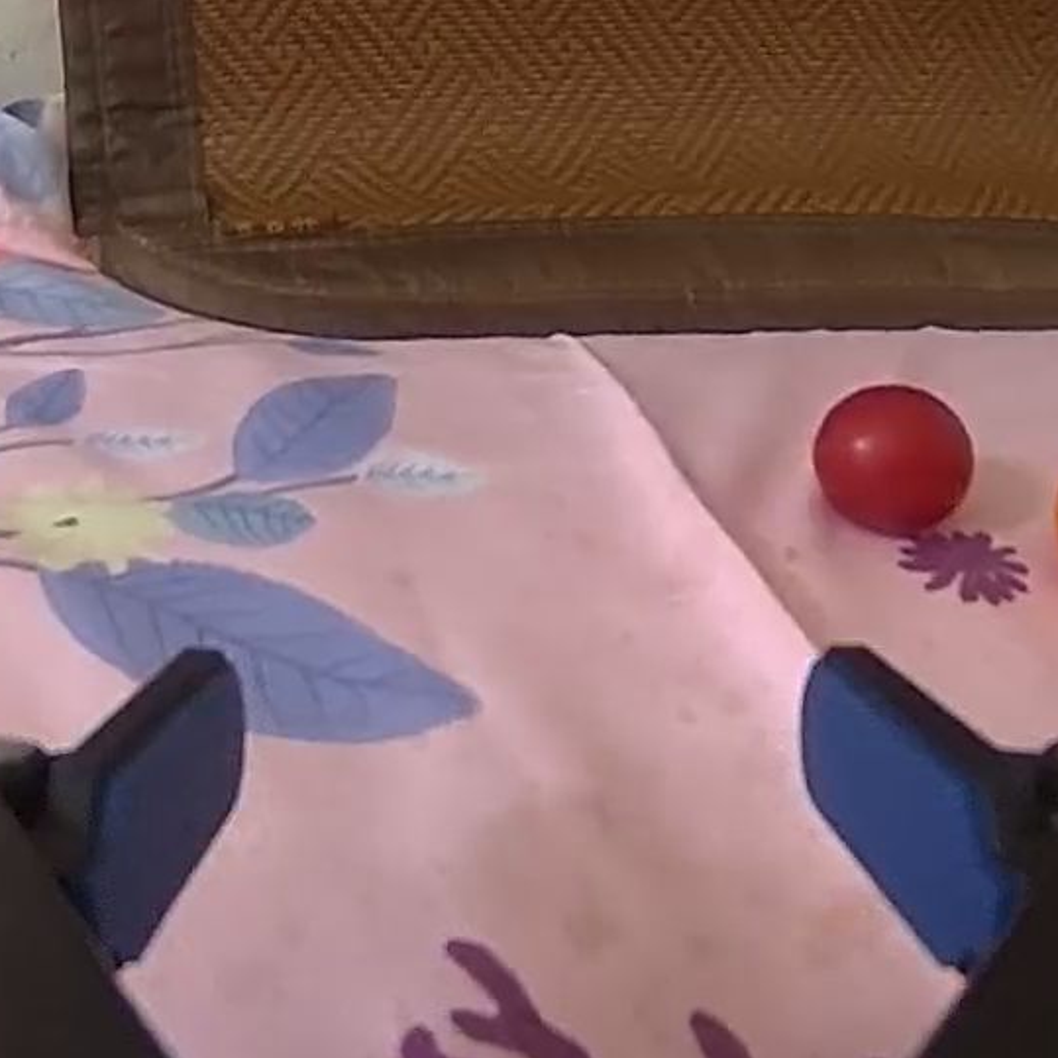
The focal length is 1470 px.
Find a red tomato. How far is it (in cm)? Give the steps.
Location: (896, 464)
Opposite edges: (821, 423), (965, 494)
Size in the image = sqrt((965 - 821)**2 + (494 - 423)**2) = 161 px
Real size ~ 3.0 cm
Depth = focal length * real size / size in the image = 1470 * 3.0 / 161 = 27.4 cm
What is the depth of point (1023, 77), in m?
0.44
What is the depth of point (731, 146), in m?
0.41
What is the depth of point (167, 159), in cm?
38.3
